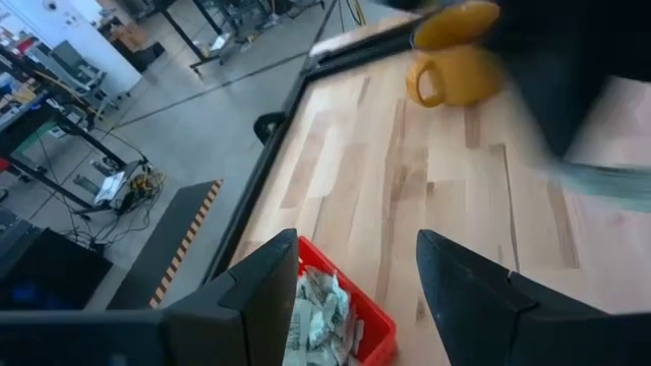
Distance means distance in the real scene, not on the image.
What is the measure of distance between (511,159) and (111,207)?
3122mm

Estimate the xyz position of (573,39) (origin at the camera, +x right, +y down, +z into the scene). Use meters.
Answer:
(0.102, -0.061, 0.136)

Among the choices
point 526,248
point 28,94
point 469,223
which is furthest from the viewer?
point 28,94

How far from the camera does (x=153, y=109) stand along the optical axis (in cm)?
416.8

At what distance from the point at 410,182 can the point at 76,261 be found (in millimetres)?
2509

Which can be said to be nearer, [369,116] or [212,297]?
[212,297]

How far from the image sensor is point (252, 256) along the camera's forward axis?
0.08m

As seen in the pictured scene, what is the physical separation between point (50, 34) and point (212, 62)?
2123mm

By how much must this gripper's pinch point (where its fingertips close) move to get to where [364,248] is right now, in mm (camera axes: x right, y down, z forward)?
(31, 52, 266)

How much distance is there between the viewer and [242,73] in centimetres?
359.6

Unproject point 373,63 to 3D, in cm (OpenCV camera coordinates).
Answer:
(8.6, -23.3, 62.5)

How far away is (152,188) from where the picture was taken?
2.76 metres

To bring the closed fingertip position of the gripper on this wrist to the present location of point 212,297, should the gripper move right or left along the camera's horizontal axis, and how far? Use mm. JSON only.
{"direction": "left", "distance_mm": 32}

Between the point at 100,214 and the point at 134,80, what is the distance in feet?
10.39

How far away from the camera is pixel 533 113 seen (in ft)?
0.52

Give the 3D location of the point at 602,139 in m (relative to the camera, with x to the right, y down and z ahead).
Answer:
(0.272, -0.046, 0.323)

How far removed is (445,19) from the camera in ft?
1.42

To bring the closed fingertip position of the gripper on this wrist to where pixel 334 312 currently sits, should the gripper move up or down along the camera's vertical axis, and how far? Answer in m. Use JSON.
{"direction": "down", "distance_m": 0.088}

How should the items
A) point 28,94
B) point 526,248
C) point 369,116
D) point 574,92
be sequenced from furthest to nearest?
point 28,94
point 369,116
point 526,248
point 574,92

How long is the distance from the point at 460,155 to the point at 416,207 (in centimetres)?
8.7

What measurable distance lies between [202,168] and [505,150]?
8.327ft

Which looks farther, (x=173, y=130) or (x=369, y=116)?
(x=173, y=130)

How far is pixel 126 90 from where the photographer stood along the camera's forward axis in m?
5.26

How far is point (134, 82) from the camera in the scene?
5.25m

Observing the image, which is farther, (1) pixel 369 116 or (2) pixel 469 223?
(1) pixel 369 116

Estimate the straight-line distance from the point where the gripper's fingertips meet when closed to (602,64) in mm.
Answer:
124

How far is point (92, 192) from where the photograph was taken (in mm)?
2947
